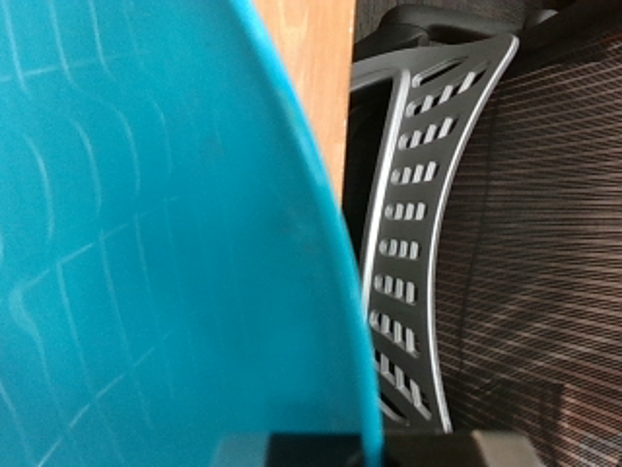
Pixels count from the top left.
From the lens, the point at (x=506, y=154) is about 0.562 m away.
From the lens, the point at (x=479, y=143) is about 0.593 m away.
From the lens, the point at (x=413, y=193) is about 0.570 m away.
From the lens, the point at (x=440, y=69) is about 0.633 m away.
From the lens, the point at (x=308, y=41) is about 0.365 m away.
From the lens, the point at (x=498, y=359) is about 0.548 m away.
